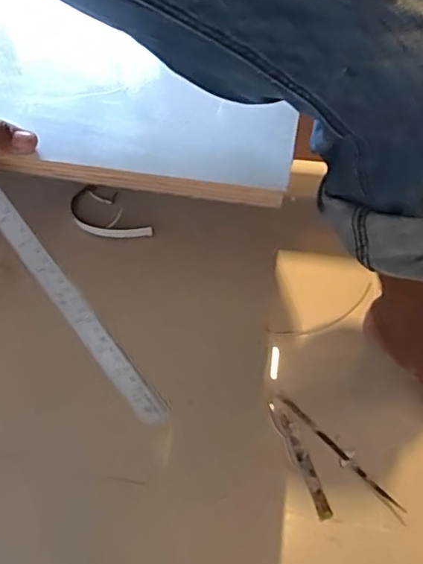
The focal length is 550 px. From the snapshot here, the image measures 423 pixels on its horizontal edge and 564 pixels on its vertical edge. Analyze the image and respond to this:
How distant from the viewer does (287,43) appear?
0.31 meters

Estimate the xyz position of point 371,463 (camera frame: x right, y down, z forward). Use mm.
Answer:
(175, 197, 634)

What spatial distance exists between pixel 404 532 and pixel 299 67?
1.621 ft

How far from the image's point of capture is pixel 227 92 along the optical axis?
37.5 centimetres

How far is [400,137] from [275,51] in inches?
3.56

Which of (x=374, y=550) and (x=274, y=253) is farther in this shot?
(x=274, y=253)

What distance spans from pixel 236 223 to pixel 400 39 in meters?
0.55

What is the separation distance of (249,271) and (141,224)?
17.8 centimetres

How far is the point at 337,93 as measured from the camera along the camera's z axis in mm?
318

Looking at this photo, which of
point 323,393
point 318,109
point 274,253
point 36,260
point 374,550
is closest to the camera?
point 318,109

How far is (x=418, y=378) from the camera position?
2.139 feet

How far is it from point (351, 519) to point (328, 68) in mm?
481

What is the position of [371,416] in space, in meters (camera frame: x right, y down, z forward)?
(0.183, 0.154, 0.663)

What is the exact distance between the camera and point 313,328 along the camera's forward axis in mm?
773

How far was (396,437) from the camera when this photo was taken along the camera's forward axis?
2.126ft

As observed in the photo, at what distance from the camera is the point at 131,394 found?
1.487 ft

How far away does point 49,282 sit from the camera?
17.32 inches

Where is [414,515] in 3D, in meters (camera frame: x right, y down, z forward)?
(0.208, 0.238, 0.604)

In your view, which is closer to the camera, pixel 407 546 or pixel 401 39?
pixel 401 39

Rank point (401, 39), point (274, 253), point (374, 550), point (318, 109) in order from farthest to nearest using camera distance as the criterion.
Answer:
point (274, 253)
point (374, 550)
point (318, 109)
point (401, 39)

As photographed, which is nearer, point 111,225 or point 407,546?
point 407,546

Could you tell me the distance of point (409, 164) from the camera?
343mm

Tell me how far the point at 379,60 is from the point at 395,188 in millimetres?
103
